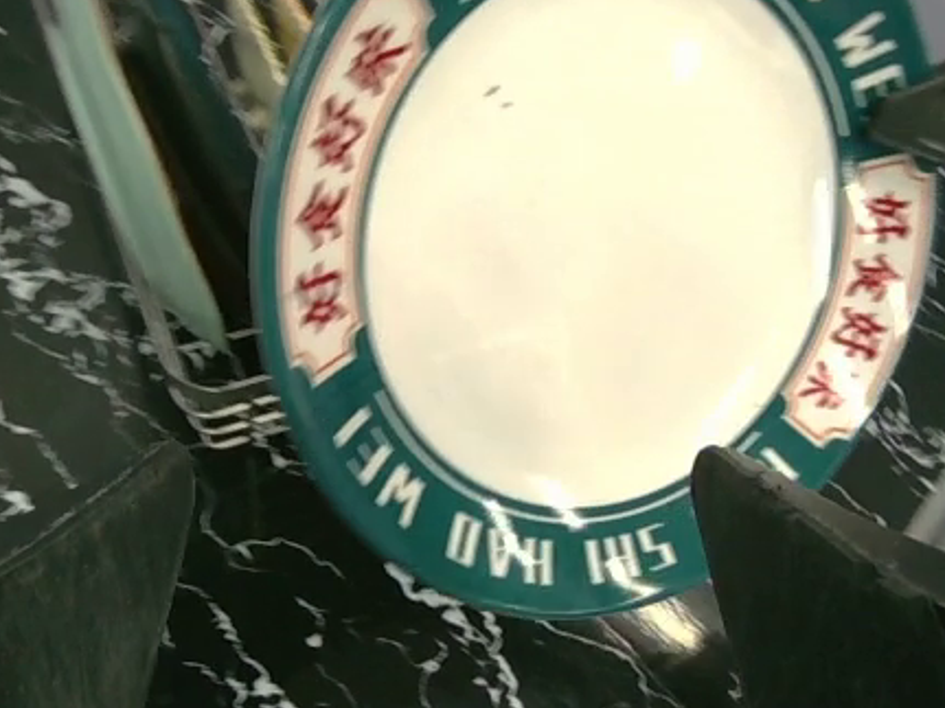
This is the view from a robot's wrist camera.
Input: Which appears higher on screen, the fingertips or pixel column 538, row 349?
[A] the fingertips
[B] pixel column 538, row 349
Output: B
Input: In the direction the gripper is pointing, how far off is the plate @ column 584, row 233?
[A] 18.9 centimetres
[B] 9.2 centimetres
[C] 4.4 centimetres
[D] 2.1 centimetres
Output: B
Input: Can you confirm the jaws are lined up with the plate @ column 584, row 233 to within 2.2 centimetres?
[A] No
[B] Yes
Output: A
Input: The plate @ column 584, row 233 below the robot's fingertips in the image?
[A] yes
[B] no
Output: B
